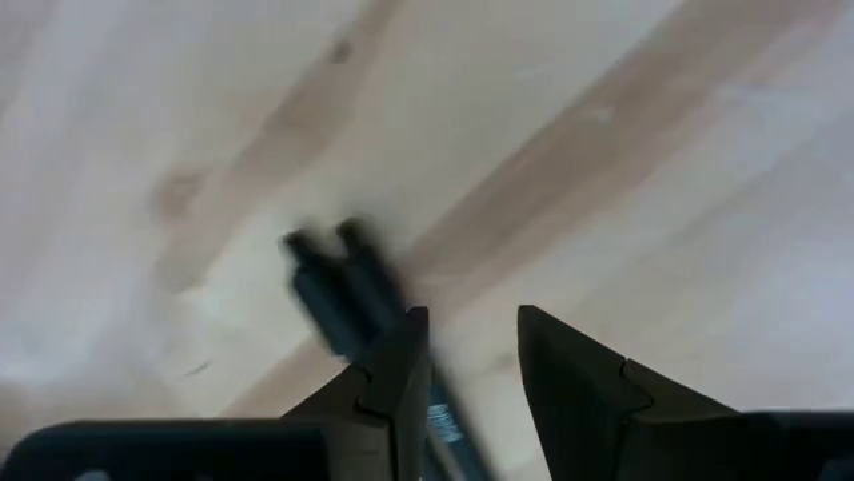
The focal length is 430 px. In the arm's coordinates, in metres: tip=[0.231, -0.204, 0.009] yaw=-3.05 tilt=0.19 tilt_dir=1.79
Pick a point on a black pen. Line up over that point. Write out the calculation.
Black pen: at (370, 285)
Going straight down, the gripper lands at: (464, 280)
Gap right in the image ≈ -0.026 m
Gap up in the image ≈ 0.004 m
Image right, in the arm's axes = (cos(yaw), sin(yaw)) = (cos(-3.05), sin(-3.05)) = (-0.996, -0.091)
Image up, in the arm's axes = (-sin(yaw), cos(yaw)) = (0.091, -0.996)
Move = gap right · image right + gap up · image up = -0.026 · (-0.996, -0.091) + 0.004 · (0.091, -0.996) = (0.026, -0.002) m
Target = tip + move = (0.231, -0.204) + (0.026, -0.002) = (0.257, -0.206) m
Distance to move = √(0.026² + (-0.002)²) = 0.026 m
Already lined up (within 0.02 m)? 0.026 ≥ 0.02, so no
